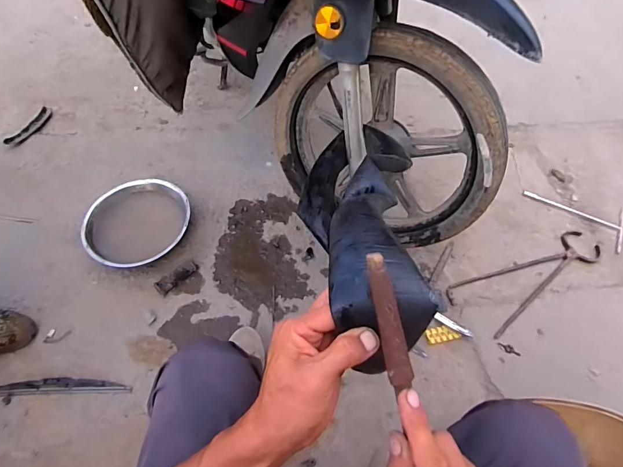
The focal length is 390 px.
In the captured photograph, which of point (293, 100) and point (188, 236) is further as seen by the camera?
point (188, 236)

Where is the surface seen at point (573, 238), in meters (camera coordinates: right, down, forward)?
(0.744, 0.015, 1.168)

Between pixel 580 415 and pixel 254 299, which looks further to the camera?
pixel 254 299

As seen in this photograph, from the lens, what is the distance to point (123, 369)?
86.7cm

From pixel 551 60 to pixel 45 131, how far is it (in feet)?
6.372

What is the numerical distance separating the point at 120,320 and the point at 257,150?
25.95 inches

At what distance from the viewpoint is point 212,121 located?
4.460 ft

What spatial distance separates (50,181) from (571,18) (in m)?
2.202

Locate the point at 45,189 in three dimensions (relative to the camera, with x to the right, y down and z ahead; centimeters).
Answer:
(-80.2, -13.1, 113.4)

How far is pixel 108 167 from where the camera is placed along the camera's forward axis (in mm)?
1200

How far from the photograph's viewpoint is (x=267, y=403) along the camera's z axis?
30.2 cm

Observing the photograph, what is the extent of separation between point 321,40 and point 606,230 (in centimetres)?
101.7

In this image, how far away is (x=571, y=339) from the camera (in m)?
0.993

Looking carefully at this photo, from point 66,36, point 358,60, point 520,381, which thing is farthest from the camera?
point 66,36

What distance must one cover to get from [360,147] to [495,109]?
266mm

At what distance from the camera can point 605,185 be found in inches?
52.79

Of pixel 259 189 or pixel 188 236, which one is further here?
pixel 259 189

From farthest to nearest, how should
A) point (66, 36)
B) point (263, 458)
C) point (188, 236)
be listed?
point (66, 36) > point (188, 236) > point (263, 458)

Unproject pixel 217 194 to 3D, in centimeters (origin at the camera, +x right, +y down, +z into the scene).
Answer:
(-28.5, -11.8, 115.9)

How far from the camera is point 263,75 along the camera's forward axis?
0.908m

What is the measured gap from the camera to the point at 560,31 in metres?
1.784

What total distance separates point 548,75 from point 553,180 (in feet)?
1.744

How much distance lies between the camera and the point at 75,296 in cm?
94.9
